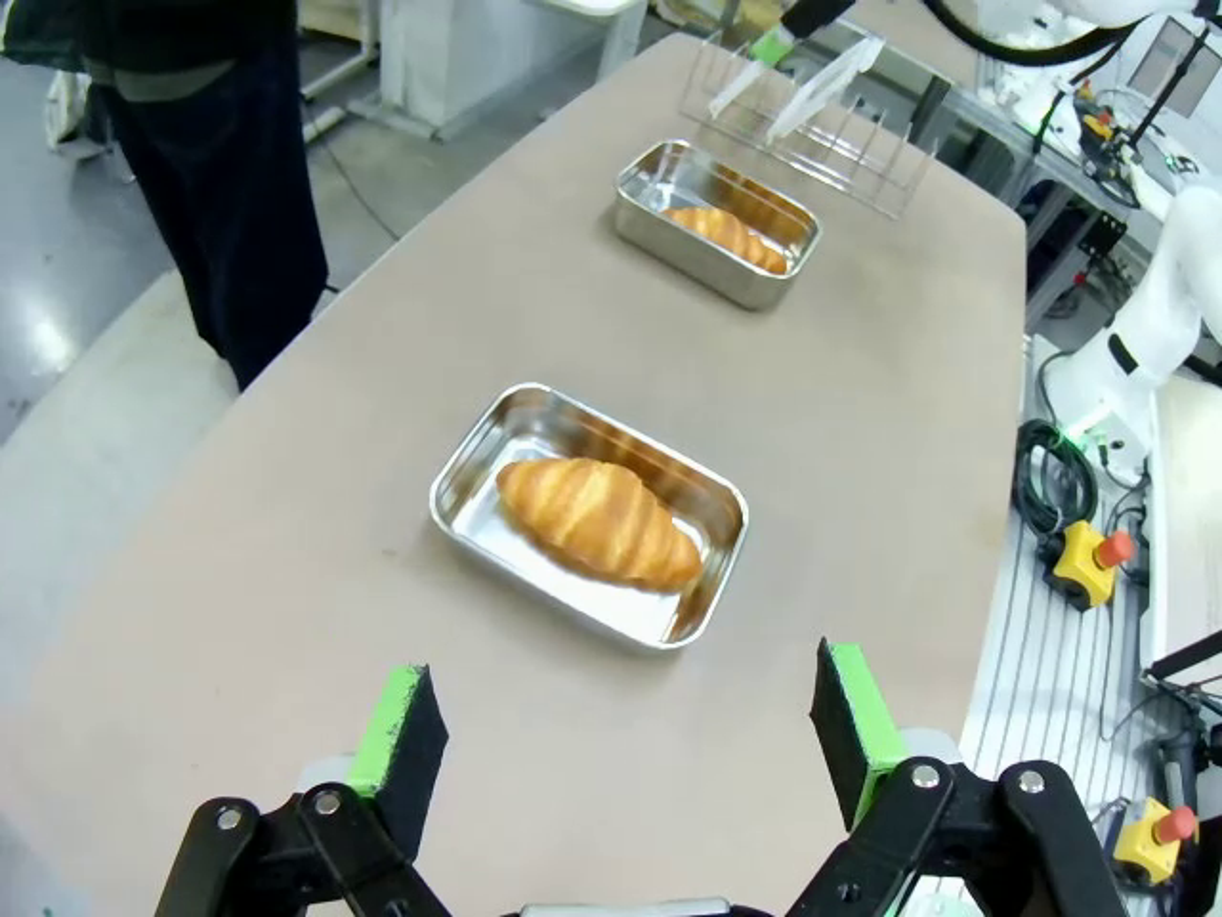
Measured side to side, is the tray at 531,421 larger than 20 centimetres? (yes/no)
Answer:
No.
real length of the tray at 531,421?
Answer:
Around 19 centimetres.
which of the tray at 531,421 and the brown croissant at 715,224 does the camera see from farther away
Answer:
The brown croissant.
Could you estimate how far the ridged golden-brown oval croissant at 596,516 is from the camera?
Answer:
Around 44 centimetres.
